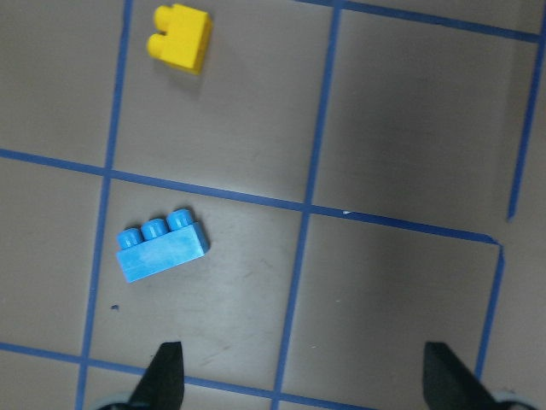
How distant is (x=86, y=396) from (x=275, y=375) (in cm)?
23.7

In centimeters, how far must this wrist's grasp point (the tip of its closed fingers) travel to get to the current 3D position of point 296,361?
35.3

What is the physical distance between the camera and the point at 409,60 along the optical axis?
458mm

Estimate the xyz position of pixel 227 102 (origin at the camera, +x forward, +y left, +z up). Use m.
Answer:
(0.463, 0.056, 0.122)

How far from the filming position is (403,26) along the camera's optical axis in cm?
45.5

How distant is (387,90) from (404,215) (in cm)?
14.8

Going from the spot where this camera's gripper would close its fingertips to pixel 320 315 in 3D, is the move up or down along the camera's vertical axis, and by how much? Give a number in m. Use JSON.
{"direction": "down", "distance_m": 0.075}

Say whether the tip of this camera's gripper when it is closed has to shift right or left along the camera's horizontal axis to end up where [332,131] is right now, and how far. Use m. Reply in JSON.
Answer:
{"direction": "right", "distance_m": 0.055}

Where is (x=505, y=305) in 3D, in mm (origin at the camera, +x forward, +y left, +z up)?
(479, -280, -120)

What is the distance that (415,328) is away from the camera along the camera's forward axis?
482 millimetres

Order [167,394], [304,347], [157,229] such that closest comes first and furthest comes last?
[167,394] < [157,229] < [304,347]

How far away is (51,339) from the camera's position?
0.487 metres

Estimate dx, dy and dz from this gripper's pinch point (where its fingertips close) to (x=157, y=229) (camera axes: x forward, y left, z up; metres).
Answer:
(0.292, 0.147, 0.032)

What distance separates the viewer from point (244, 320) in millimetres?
483

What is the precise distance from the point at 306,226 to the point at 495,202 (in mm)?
226

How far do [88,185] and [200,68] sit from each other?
193 mm

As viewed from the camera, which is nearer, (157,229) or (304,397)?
(157,229)

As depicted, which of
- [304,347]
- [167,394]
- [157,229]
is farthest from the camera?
[304,347]

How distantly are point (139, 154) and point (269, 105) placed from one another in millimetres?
164

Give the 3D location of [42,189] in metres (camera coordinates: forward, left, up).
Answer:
(0.473, 0.279, 0.021)

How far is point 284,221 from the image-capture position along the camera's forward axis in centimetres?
47.3

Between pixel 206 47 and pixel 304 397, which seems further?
pixel 304 397

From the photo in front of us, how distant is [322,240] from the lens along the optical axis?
1.558ft

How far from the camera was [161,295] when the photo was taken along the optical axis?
0.481 m

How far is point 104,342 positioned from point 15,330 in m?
0.111

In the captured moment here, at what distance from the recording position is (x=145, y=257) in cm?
44.6
